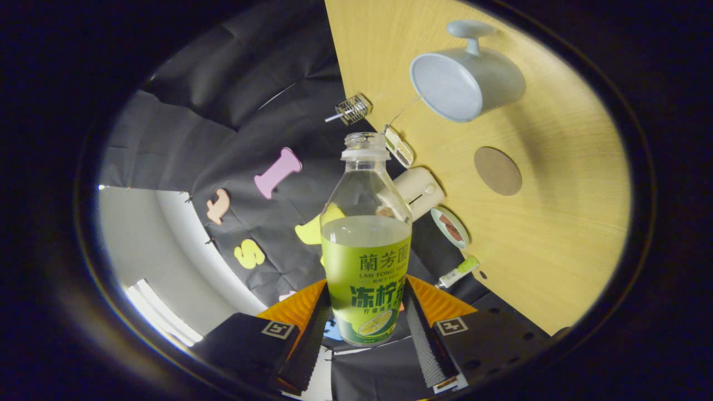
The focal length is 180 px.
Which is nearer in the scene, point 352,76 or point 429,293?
point 429,293

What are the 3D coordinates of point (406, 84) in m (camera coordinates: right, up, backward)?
(0.092, 0.280, -0.276)

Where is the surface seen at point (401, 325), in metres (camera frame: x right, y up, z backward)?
(0.245, -0.863, -0.840)

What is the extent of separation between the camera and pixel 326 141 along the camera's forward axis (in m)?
0.741

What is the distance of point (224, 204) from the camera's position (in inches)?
32.62

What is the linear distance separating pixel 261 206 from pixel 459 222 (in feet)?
3.009

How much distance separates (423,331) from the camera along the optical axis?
0.211 feet

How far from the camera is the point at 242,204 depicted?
82.8cm

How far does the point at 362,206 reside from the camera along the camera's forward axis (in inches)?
4.00

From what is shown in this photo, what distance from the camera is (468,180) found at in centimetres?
38.9

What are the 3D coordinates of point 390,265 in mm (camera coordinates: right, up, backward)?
(18, -43, -102)

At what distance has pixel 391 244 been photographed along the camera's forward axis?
100 mm

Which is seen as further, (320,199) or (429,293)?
(320,199)

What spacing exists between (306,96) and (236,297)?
1780 millimetres

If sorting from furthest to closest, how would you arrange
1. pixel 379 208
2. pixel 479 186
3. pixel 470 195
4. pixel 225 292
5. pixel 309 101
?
pixel 225 292
pixel 309 101
pixel 470 195
pixel 479 186
pixel 379 208

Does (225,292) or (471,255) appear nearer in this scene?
(471,255)

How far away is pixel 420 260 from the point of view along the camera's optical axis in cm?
81.3

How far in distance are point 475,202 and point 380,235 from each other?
0.450 meters

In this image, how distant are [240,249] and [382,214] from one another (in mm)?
1132

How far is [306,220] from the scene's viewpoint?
0.829 metres

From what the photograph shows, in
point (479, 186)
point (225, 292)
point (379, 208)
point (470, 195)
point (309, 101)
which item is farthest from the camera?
point (225, 292)

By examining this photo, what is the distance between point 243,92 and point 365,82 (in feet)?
2.258

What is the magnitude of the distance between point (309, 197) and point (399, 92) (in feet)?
2.071
